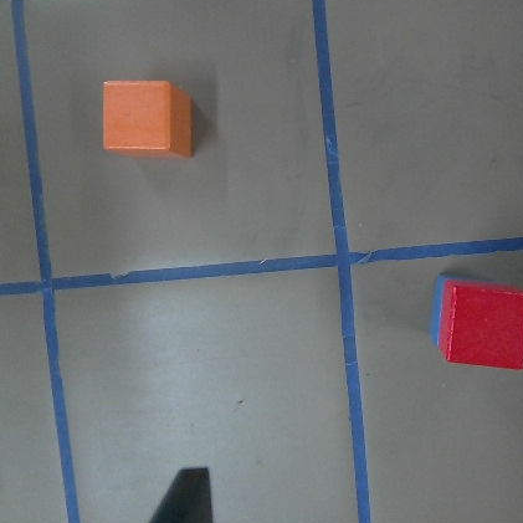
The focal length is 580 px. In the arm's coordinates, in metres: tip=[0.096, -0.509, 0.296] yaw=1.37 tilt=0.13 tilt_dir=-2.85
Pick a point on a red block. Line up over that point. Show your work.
Red block: pixel (485, 318)
Where the gripper would land: (380, 342)
Offset right in the picture ≈ 0.065 m
Offset up in the picture ≈ 0.026 m
Picture right, in the arm's axes = (cos(yaw), sin(yaw)) = (cos(1.37), sin(1.37)) = (0.199, 0.980)
Picture up, in the arm's axes = (-sin(yaw), cos(yaw)) = (-0.980, 0.199)
Move = offset right × picture right + offset up × picture up = 0.065 × (0.199, 0.980) + 0.026 × (-0.980, 0.199) = (-0.013, 0.069) m
Target = tip + move = (0.096, -0.509) + (-0.013, 0.069) = (0.083, -0.440) m
Length of the move = √((-0.013)² + 0.069²) = 0.070 m
Lined up already (within 0.02 m)? 0.070 ≥ 0.02, so no
